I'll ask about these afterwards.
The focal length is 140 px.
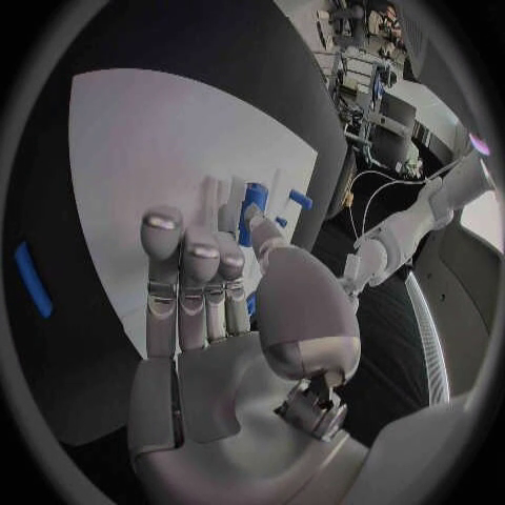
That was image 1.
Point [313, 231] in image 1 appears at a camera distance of 22.7 inches.
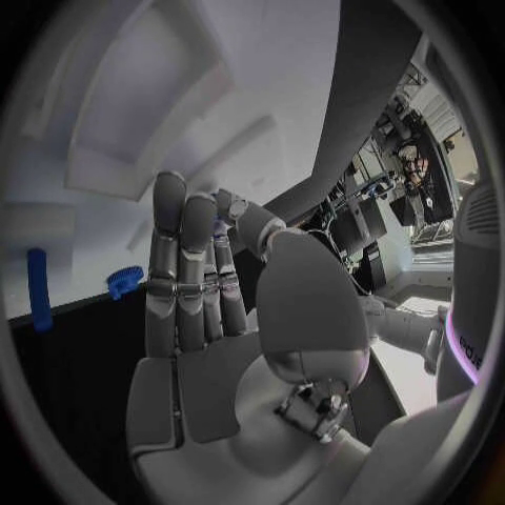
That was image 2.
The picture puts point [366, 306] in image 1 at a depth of 46.6 inches.
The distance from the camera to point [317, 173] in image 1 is 13.3 inches.
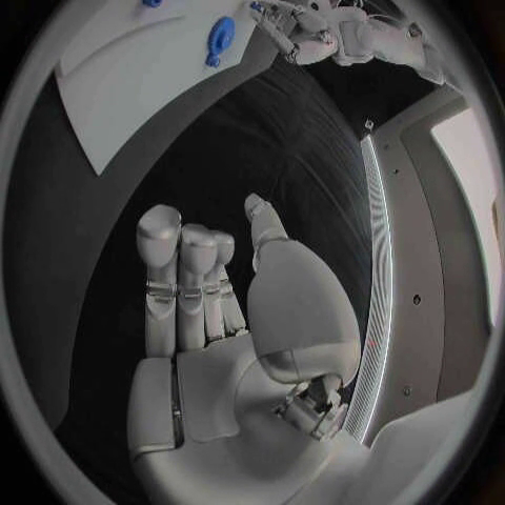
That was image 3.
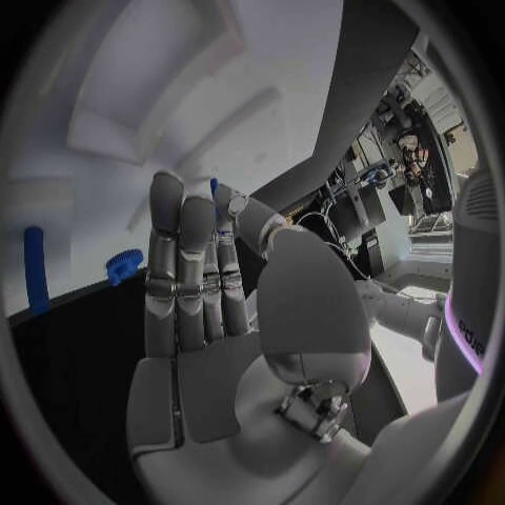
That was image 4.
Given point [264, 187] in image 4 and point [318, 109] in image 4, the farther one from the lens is point [264, 187] in image 4.
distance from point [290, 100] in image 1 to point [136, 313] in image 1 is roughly 11.8 inches
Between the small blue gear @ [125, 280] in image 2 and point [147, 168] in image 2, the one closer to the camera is point [147, 168] in image 2.
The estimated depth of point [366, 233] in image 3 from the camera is 55.2 inches.
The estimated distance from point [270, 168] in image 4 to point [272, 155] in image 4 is 1.3 inches.
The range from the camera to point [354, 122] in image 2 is 4.6 inches.
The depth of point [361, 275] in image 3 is 45.9 inches.
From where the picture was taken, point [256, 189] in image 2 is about 6.7 inches away.
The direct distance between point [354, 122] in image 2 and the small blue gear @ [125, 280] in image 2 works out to 14.2 inches.
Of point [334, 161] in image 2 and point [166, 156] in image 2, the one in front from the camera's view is point [166, 156] in image 2.
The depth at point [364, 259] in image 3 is 49.5 inches.
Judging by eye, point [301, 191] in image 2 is 11.3 inches from the camera.
